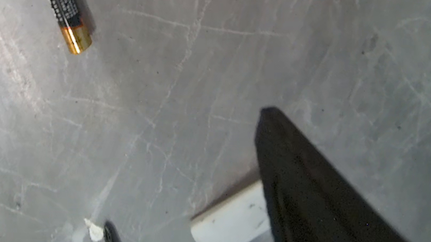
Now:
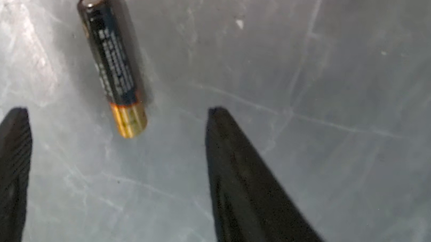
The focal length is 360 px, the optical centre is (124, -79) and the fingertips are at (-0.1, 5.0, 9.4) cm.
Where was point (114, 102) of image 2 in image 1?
[64, 25]
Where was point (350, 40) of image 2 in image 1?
out of view
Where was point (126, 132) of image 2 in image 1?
[75, 50]
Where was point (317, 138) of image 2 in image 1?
[221, 44]
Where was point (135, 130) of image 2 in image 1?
[82, 47]
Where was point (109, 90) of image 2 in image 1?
[59, 16]
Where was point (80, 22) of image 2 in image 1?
out of view
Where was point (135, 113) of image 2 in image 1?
[81, 33]
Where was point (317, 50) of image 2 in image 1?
out of view
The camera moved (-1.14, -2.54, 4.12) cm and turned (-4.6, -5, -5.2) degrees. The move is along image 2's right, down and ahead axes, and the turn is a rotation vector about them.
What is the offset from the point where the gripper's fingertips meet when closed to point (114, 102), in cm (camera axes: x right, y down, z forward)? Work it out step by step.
Same point in image 1: (64, 25)
Lens distortion: small
With the camera's turn undone = (64, 25) rotated by (4.6, 5, 5.2) degrees = (89, -11)
Shift in y = -11 − 102 = -113 px
Pixels from centre = -11 − (-79) = 68 px
Depth = (focal length × move down − pixels from centre × move ahead) ÷ shift = (360 × (-2.54) − 68 × 4.12) ÷ (-113) = (-914.4 − 280.16) ÷ (-113) = -1194.56 ÷ (-113) = 10.6 cm
Right of the camera ≈ -0.3 cm
Down from the camera ≈ 5.0 cm
From the fingertips = (right, down, depth) − fingertips = (-0.3, 5.0, 10.6) − (-0.1, 5.0, 9.4) = (-0.2, 0.0, 1.2) cm
Would closing now pinch that exact spot? maybe
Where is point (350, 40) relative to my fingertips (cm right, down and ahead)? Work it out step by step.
Same point in image 1: out of view, so can't triangulate
Estimated depth ≈ 11.3 cm
Right of the camera ≈ 7.1 cm
Down from the camera ≈ 3.5 cm
From the fingertips = (right, down, depth) − fingertips = (7.1, 3.5, 11.3) − (-0.1, 5.0, 9.4) = (7.2, -1.5, 1.9) cm
Would closing now pinch that exact spot? no
